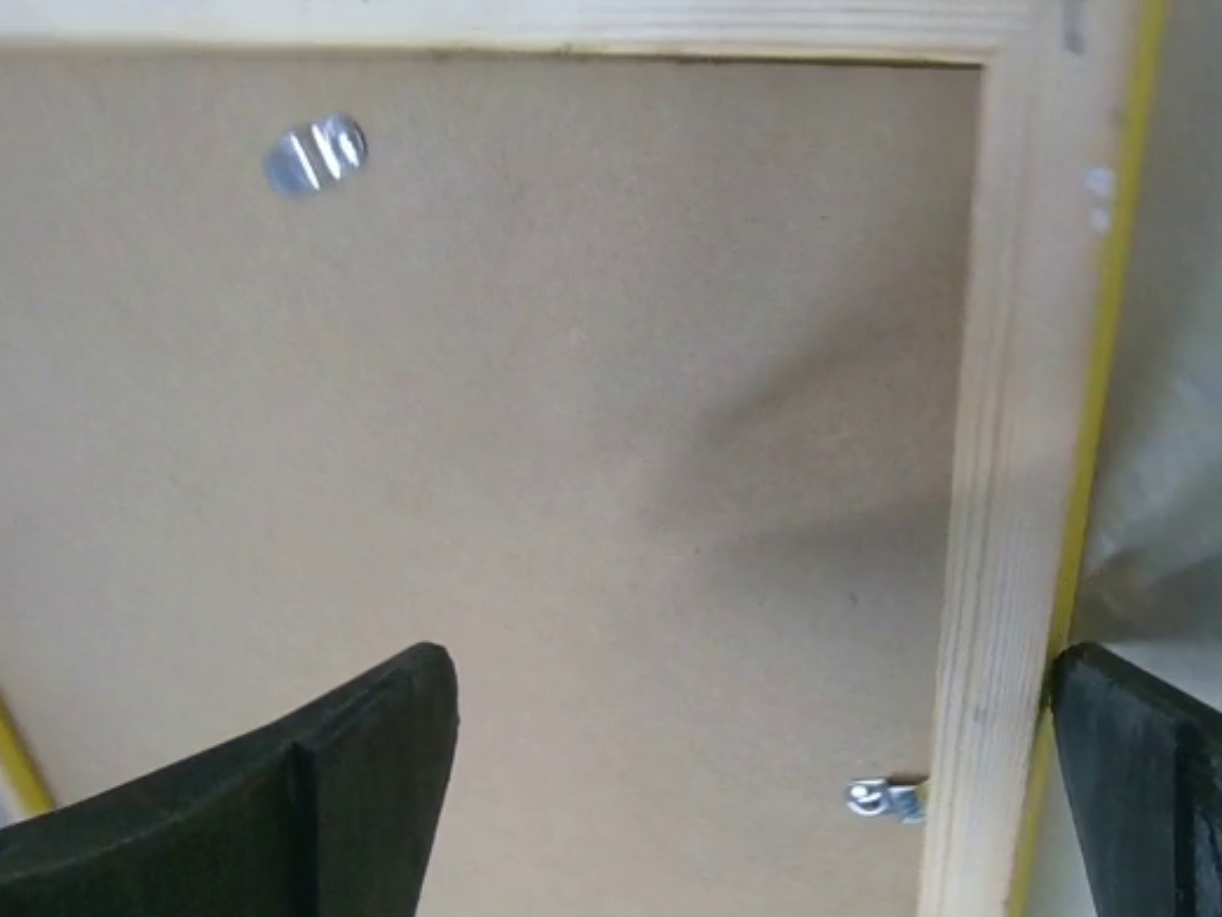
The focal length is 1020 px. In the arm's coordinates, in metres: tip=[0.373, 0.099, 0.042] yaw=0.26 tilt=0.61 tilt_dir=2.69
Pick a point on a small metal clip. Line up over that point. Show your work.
Small metal clip: pixel (880, 796)
Spot straight below the gripper: (822, 591)
Offset right in the picture ≈ 0.012 m
Offset up in the picture ≈ -0.040 m
Picture right, in the arm's axes = (cos(yaw), sin(yaw)) = (cos(0.26), sin(0.26)) = (0.966, 0.257)
Picture up, in the arm's axes = (-sin(yaw), cos(yaw)) = (-0.257, 0.966)
Move = offset right · picture right + offset up · picture up = 0.012 · (0.966, 0.257) + (-0.040) · (-0.257, 0.966) = (0.022, -0.036) m
Goal = tip + move = (0.373, 0.099) + (0.022, -0.036) = (0.395, 0.063) m
Distance to move = √(0.022² + (-0.036)²) = 0.042 m
Lined up already (within 0.02 m)? 0.042 ≥ 0.02, so no
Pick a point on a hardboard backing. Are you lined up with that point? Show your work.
Hardboard backing: pixel (507, 404)
Spot straight below the gripper: (822, 591)
Offset right in the picture ≈ -0.060 m
Offset up in the picture ≈ 0.022 m
Picture right, in the arm's axes = (cos(yaw), sin(yaw)) = (cos(0.26), sin(0.26)) = (0.966, 0.257)
Picture up, in the arm's axes = (-sin(yaw), cos(yaw)) = (-0.257, 0.966)
Move = offset right · picture right + offset up · picture up = -0.060 · (0.966, 0.257) + 0.022 · (-0.257, 0.966) = (-0.064, 0.006) m
Goal = tip + move = (0.373, 0.099) + (-0.064, 0.006) = (0.309, 0.105) m
Distance to move = √((-0.064)² + 0.006²) = 0.064 m
Lined up (within 0.02 m)? 0.064 ≥ 0.02, so no
